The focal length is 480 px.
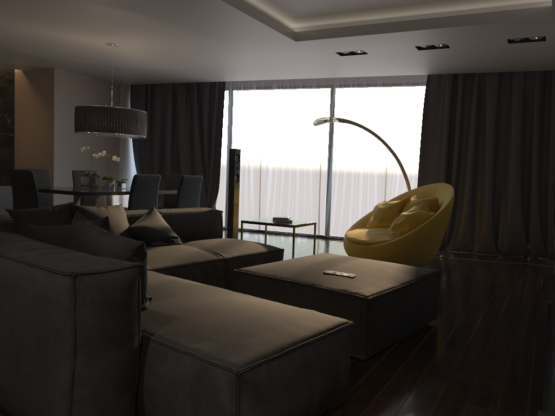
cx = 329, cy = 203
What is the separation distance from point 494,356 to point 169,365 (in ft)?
6.34

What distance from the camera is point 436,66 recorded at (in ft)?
20.3

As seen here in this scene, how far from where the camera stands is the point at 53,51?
6.20 metres

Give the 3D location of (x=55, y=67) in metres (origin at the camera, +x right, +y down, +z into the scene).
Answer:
(-4.19, -2.07, 7.28)

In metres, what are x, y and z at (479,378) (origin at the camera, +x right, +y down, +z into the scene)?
(0.79, 0.93, 2.51)

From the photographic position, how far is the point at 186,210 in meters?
4.31

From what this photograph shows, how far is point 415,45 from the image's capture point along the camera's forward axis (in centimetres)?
525

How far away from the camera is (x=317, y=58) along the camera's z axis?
602 cm

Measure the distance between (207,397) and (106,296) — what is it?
49 cm

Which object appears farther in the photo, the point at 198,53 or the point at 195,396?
the point at 198,53

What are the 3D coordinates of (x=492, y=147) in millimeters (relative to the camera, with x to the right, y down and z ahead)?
(2225, -770, 6526)

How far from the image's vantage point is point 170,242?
367 centimetres

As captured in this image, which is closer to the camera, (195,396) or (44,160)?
(195,396)

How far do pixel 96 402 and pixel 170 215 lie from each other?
2594mm

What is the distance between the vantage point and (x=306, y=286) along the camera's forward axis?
2.85 meters

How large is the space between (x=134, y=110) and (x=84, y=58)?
5.49ft

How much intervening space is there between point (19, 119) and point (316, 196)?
4939 mm

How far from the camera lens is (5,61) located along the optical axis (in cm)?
696

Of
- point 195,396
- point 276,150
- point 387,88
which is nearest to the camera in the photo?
point 195,396

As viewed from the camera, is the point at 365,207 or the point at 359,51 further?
the point at 365,207

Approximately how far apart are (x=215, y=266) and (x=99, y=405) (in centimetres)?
185

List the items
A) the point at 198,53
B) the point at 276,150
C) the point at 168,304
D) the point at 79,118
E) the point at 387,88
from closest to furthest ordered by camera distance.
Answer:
the point at 168,304
the point at 79,118
the point at 198,53
the point at 387,88
the point at 276,150

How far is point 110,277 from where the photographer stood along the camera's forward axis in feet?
5.51
